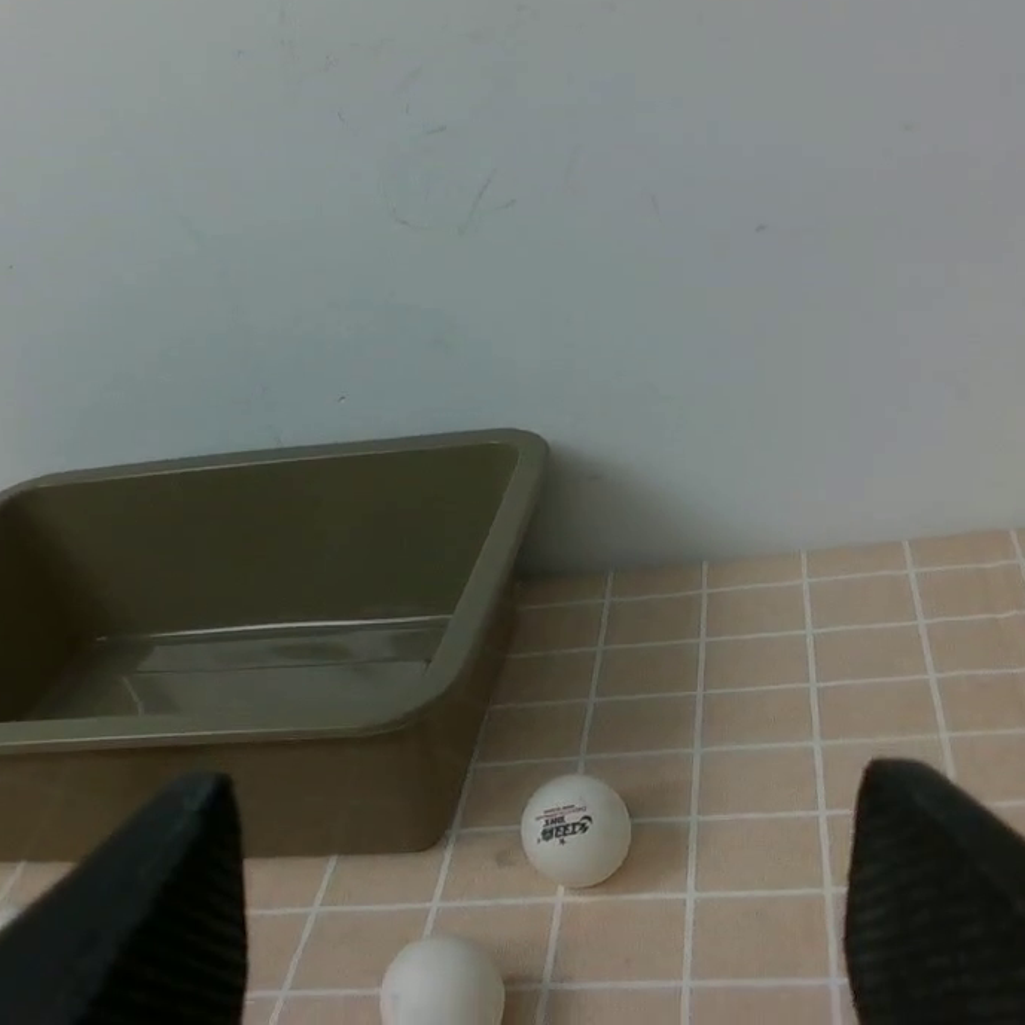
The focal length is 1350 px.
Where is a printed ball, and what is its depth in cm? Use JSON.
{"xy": [574, 832], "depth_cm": 48.1}
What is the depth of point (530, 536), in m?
0.698
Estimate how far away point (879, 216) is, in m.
0.587
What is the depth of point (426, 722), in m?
0.490
